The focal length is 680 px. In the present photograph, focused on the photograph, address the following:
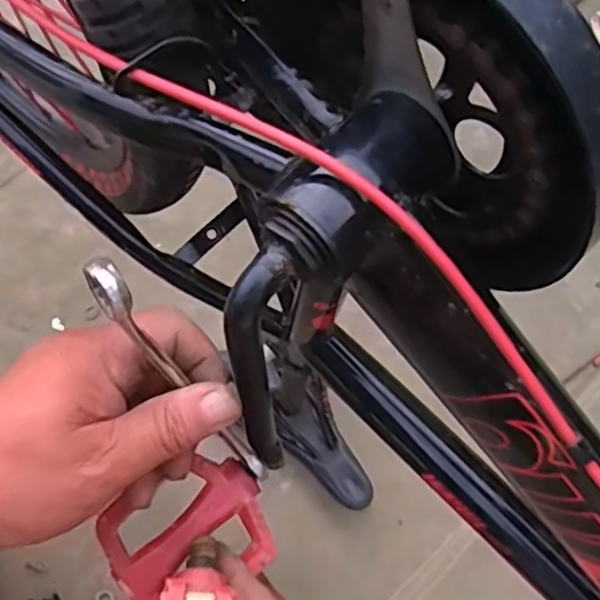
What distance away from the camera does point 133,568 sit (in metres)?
0.317

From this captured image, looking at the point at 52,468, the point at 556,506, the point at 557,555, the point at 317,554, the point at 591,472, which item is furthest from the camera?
the point at 317,554

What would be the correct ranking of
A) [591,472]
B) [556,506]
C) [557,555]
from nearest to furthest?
[591,472] → [556,506] → [557,555]

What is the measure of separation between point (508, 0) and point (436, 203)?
0.116 m

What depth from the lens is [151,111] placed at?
0.290 metres

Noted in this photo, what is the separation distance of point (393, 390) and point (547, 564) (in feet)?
0.479

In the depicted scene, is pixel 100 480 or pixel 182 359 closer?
pixel 100 480

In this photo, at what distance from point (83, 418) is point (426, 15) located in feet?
0.629

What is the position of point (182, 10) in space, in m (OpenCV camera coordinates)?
(-0.053, -0.131, 0.307)

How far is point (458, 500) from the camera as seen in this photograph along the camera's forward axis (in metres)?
0.438

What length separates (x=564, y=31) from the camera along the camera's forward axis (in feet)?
0.682

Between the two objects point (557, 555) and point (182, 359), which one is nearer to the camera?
point (182, 359)

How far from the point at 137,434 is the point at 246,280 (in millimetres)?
75

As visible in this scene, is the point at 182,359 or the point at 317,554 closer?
the point at 182,359

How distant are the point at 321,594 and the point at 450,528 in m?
0.151

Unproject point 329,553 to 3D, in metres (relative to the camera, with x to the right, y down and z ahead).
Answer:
(0.031, 0.261, 0.693)

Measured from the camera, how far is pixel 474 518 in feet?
1.439

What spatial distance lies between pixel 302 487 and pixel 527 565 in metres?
0.321

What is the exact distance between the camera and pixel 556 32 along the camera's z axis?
0.206 meters

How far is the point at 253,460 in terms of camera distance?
0.324m

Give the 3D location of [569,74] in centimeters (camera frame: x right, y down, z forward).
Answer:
(8.1, -6.8, 20.7)

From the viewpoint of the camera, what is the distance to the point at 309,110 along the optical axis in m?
0.284

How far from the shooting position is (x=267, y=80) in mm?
303
